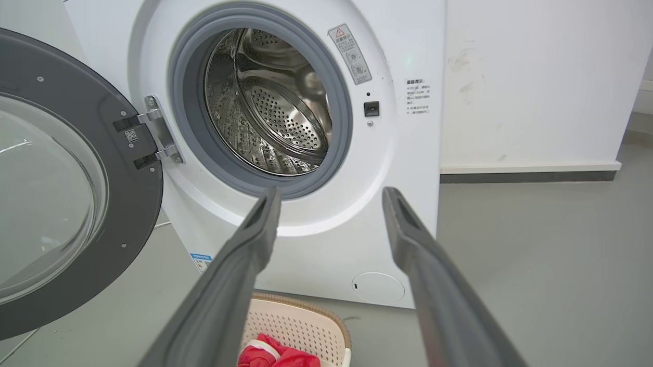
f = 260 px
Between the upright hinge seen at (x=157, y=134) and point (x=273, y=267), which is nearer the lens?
The upright hinge seen at (x=157, y=134) is nearer the lens.
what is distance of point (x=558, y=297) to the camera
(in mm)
563 mm from the camera.
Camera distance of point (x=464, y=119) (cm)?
That's 89.4 cm.
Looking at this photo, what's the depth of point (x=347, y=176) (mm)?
Maybe 455 mm.
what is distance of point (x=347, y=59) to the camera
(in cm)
It's roughly 35.6 cm from the lens.
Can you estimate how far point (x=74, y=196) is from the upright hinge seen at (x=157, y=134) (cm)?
Straight line: 16.8 cm.
